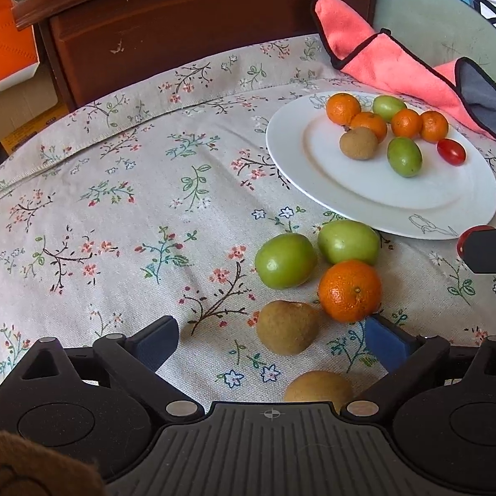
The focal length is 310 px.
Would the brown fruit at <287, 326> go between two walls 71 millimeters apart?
Yes.

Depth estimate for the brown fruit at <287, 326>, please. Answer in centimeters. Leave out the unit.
13

